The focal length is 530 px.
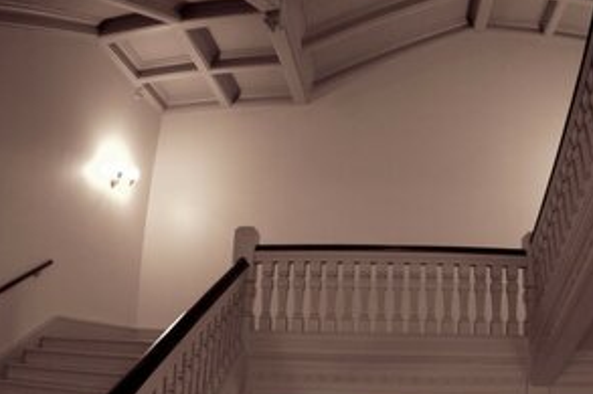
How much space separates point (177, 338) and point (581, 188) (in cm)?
236

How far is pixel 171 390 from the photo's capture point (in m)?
2.60

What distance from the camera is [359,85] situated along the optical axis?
6867 millimetres

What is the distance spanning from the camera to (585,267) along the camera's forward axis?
113 inches

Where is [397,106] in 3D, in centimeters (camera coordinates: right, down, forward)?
(128, -109, 675)

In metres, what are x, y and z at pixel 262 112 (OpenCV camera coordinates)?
(-0.40, -1.00, 6.80)

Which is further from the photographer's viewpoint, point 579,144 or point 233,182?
point 233,182

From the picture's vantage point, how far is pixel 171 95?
22.5 feet

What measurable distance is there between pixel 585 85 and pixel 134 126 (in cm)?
490

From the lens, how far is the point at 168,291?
6.30 meters

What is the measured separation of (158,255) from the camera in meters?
6.45

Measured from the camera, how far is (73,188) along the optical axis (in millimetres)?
5385

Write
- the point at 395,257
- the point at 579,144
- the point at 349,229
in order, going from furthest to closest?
the point at 349,229, the point at 395,257, the point at 579,144

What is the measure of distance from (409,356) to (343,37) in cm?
377

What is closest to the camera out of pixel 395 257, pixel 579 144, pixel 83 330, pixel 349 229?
pixel 579 144

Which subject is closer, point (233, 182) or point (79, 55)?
point (79, 55)

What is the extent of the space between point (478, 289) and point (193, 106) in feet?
14.7

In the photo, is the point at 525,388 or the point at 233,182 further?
the point at 233,182

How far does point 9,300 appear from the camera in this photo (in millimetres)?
4501

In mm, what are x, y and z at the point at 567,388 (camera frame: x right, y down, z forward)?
(1987, 1405, 3590)

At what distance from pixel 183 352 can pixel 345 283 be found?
1530 millimetres

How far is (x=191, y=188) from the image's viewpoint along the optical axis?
6.66 m

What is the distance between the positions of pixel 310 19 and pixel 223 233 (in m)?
2.59
